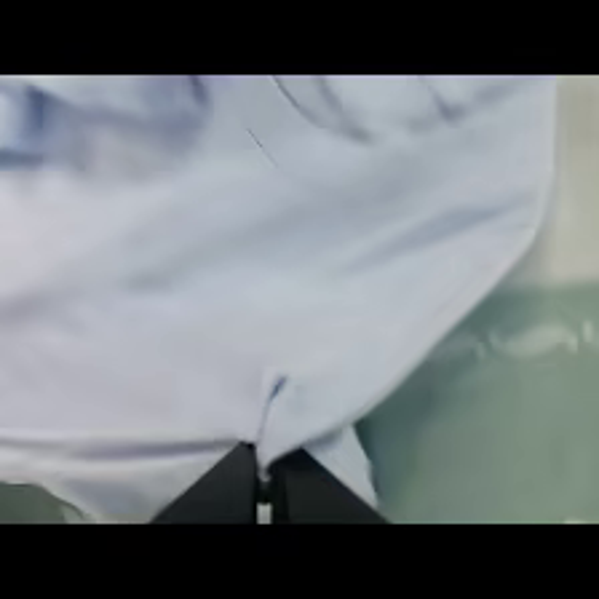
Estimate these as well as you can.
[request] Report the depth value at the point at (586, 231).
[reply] About 21.9 centimeters.
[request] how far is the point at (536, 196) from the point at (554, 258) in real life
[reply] About 2.4 centimeters.
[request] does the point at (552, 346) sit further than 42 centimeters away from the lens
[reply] No.
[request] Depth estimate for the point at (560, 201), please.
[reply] About 22.1 centimeters.
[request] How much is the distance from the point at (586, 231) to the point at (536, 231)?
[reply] About 1.6 centimeters.
